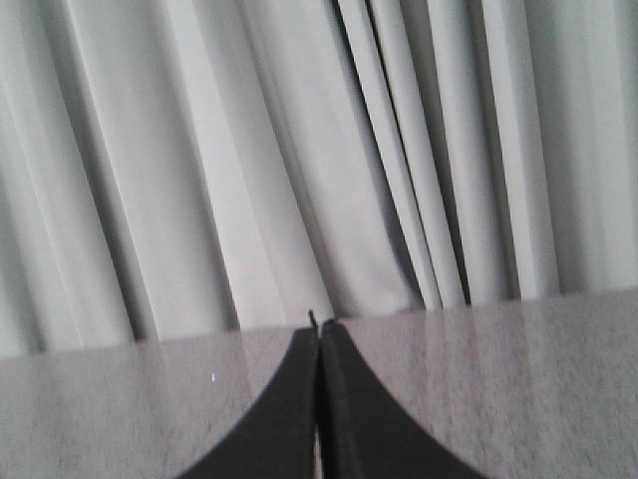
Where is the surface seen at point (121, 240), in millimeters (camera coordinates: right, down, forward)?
(-279, 16, 679)

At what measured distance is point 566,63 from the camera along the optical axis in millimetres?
549

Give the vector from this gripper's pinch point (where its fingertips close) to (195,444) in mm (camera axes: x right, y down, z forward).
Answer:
(-101, 138, 271)

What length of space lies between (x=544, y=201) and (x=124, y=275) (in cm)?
55.7

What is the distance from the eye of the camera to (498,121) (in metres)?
0.560

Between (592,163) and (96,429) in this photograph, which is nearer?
(96,429)

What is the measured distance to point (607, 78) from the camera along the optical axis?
53.3 centimetres

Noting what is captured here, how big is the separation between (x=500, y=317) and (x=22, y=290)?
2.159 feet

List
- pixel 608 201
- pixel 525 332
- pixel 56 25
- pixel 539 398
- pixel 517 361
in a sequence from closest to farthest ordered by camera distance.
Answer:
1. pixel 539 398
2. pixel 517 361
3. pixel 525 332
4. pixel 608 201
5. pixel 56 25

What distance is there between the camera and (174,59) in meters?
0.614

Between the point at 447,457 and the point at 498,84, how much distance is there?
21.61 inches

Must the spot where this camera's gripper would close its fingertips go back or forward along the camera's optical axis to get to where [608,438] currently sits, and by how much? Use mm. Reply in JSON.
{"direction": "forward", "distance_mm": 191}

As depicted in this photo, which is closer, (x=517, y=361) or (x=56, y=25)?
(x=517, y=361)

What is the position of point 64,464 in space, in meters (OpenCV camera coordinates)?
(-0.207, 0.189, 0.394)

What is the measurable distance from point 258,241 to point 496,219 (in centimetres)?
29.2

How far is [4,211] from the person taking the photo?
27.96 inches

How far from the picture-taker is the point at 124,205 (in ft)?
2.064

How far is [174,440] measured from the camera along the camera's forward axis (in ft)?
1.315

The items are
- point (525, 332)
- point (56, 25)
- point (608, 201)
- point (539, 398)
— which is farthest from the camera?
point (56, 25)

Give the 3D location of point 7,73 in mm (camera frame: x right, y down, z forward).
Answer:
(-396, -196, 618)

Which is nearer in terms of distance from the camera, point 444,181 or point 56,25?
point 444,181

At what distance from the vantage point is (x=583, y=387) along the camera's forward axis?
36.9 cm

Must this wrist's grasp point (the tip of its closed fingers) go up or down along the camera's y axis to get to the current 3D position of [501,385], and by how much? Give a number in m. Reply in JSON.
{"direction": "down", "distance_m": 0.093}

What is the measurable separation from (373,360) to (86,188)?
1.477 feet

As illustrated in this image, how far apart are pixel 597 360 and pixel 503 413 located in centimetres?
11.0

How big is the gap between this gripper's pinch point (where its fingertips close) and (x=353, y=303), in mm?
525

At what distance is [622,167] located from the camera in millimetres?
540
